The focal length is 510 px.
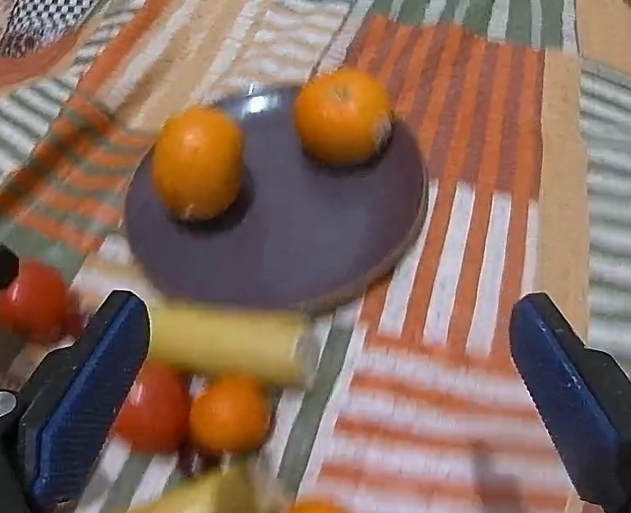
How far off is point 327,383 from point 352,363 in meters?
0.016

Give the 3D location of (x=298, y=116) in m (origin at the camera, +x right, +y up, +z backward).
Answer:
(-0.011, 0.089, -0.314)

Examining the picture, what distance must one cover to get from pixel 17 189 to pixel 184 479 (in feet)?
0.803

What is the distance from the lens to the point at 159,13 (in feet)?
1.386

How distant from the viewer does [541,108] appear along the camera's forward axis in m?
0.355

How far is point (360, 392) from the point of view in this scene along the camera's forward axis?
9.47 inches

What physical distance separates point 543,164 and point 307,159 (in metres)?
0.161

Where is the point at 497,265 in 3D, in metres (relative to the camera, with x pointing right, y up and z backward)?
(0.102, -0.008, -0.275)

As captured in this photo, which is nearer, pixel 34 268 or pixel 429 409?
pixel 429 409

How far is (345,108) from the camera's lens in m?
0.301

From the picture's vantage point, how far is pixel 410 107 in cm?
36.1

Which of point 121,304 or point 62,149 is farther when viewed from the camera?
point 62,149

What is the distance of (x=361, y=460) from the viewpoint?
219 millimetres

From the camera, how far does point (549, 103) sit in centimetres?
35.8

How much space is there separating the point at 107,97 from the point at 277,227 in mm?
189

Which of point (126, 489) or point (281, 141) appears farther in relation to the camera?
point (281, 141)

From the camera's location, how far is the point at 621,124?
1.141 ft

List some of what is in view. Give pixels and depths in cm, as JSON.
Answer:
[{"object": "bedspread", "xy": [506, 19], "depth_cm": 40.5}, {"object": "plate", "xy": [309, 233], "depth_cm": 30.5}]
